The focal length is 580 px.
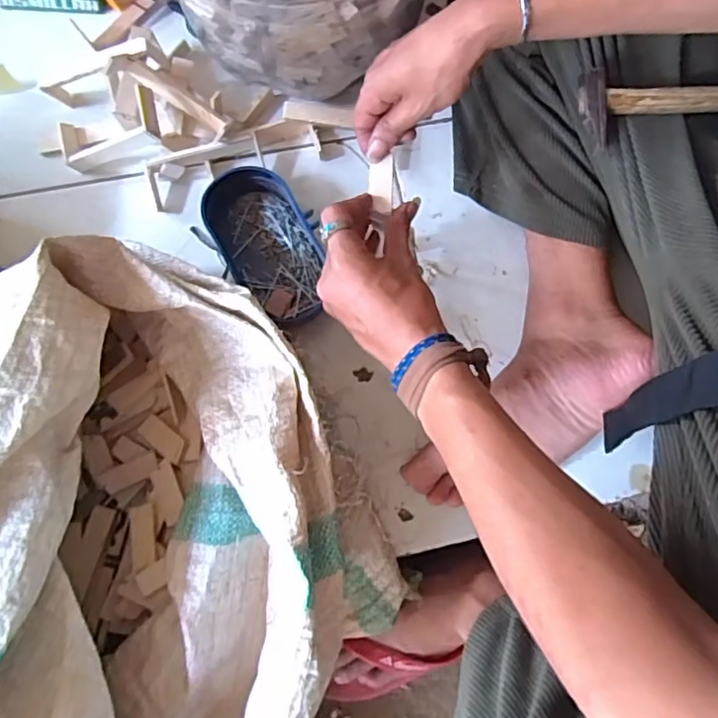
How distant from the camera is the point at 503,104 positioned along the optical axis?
496mm

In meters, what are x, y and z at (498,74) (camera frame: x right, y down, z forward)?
(0.128, -0.260, 0.485)

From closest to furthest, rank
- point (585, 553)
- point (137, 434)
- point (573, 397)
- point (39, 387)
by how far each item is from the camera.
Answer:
point (585, 553) < point (39, 387) < point (573, 397) < point (137, 434)

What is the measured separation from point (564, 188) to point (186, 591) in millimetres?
435

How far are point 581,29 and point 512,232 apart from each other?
0.218m

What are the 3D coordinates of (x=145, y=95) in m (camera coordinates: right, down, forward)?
(-0.196, -0.247, 0.517)

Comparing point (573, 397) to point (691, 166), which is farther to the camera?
point (573, 397)

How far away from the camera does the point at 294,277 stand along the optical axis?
0.558 m

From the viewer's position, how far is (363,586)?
0.529 m

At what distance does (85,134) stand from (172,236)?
14.3cm

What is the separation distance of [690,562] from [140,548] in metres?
0.392

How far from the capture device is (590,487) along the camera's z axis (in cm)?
53.5

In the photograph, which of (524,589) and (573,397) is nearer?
(524,589)

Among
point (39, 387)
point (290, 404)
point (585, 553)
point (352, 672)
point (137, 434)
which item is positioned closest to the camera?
point (585, 553)

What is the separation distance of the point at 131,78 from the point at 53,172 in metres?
0.129

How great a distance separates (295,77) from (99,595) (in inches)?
18.36

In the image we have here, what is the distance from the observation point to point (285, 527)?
41.0 cm

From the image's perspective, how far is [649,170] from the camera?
1.372 ft

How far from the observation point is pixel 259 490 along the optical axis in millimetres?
419

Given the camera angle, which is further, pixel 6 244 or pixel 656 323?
pixel 6 244

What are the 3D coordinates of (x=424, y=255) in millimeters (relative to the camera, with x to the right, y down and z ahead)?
(67, -107, 565)

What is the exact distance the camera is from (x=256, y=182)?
0.564 m

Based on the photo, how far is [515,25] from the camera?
355 millimetres
